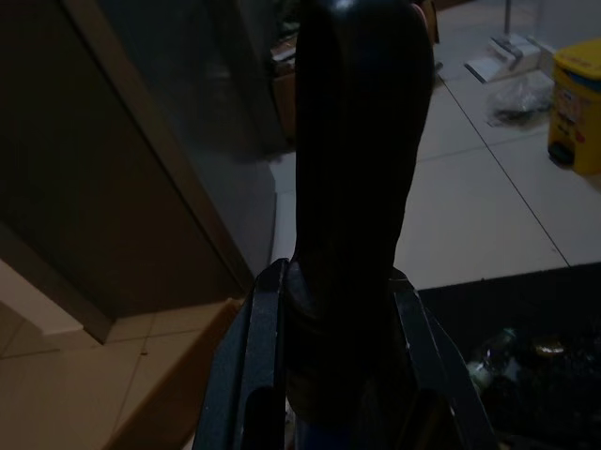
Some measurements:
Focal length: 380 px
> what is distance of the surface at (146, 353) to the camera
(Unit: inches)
Roughly 33.2 in.
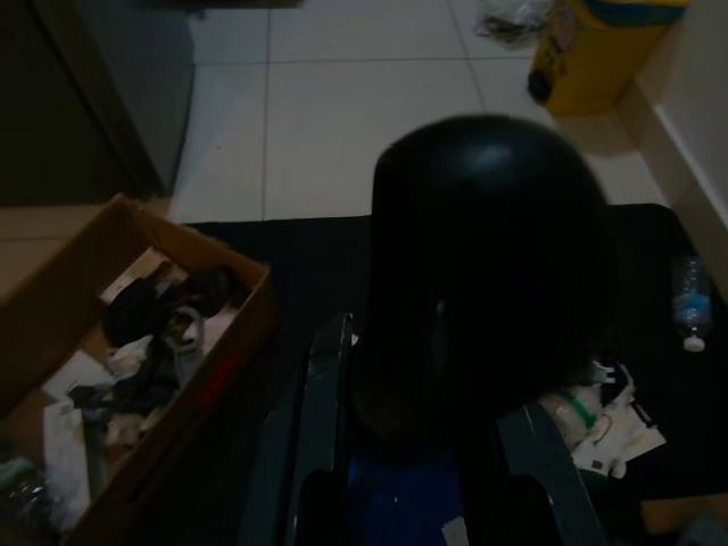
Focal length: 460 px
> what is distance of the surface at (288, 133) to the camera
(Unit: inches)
Roughly 33.9 in.
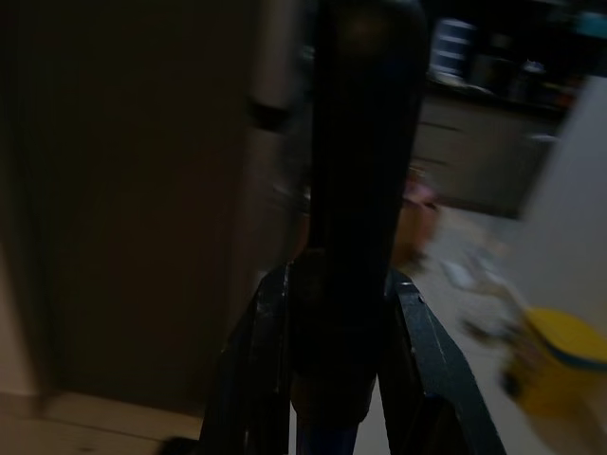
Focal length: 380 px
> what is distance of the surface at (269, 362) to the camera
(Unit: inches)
Roughly 2.6 in.
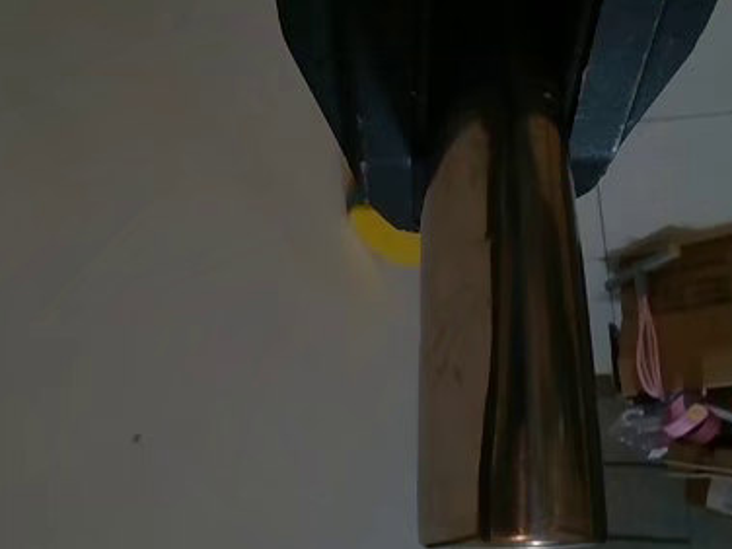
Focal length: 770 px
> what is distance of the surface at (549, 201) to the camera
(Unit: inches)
Roughly 2.7 in.
